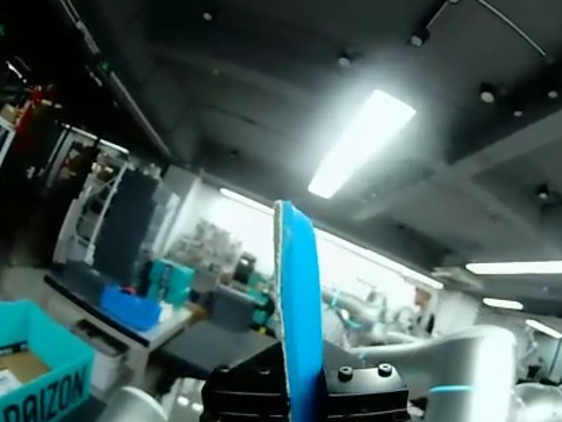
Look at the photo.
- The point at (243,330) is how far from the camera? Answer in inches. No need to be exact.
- About 86 in.
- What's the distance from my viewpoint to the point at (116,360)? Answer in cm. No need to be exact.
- The camera is 124 cm from the point at (116,360).
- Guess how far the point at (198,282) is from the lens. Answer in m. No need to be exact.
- Looks like 4.53 m.
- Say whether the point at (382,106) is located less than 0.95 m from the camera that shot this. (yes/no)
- no
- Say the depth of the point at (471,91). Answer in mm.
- Somewhere near 1825 mm.
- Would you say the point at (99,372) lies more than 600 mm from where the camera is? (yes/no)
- yes
